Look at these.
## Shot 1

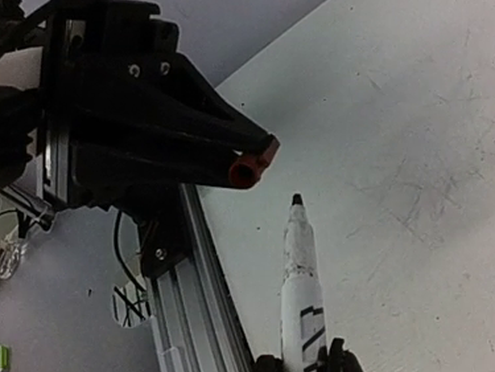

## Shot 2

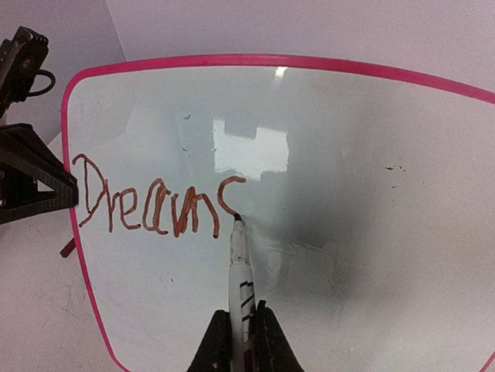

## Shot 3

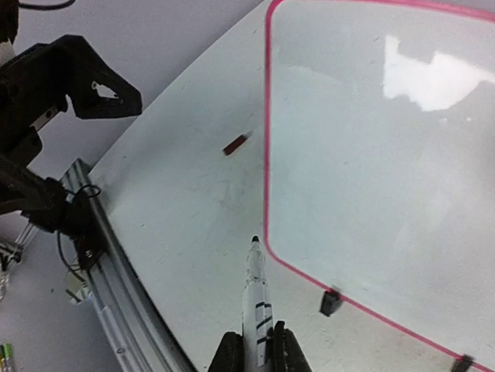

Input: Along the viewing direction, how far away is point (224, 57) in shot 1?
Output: That's 26.1 inches.
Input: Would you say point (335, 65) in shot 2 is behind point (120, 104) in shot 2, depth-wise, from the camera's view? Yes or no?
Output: No.
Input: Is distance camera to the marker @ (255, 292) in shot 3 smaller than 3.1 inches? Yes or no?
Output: No.
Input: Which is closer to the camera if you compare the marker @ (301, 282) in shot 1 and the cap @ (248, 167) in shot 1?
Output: It's the marker.
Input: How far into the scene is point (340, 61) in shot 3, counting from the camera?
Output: Its depth is about 8.3 inches.
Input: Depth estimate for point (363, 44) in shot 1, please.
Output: Roughly 20.6 inches from the viewpoint.
